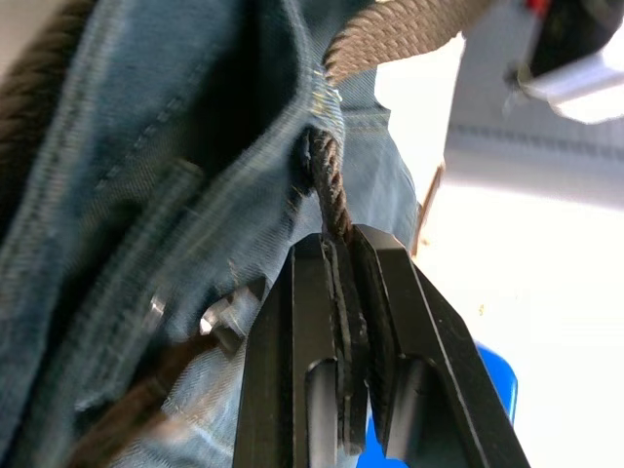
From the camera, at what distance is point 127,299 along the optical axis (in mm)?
83

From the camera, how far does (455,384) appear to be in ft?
0.182

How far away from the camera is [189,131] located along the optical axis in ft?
0.303

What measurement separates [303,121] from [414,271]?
0.141 ft

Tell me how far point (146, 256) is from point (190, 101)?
3.8 cm

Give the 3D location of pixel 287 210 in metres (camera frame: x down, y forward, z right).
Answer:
(-0.006, 0.106, -0.007)

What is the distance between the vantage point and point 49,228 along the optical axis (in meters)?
0.067

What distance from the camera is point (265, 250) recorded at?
0.109 m

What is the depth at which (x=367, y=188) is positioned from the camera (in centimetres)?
23.3

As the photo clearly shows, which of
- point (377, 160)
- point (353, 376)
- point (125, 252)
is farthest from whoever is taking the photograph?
point (377, 160)

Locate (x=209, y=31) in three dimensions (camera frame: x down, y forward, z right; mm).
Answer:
(-46, 89, -24)

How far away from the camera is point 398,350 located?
0.057 m

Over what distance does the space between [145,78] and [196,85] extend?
0.044 ft

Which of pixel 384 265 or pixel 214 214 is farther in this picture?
pixel 214 214

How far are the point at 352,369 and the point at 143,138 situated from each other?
66 mm

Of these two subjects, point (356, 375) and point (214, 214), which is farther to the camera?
point (214, 214)

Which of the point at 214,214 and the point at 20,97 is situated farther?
the point at 214,214

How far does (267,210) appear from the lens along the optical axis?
3.99 inches

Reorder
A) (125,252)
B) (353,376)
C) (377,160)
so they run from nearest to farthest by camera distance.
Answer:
(353,376) < (125,252) < (377,160)

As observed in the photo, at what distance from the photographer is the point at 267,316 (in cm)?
6.5

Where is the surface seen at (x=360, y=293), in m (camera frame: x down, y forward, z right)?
(0.012, 0.072, 0.009)

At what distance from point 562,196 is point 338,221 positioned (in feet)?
2.875
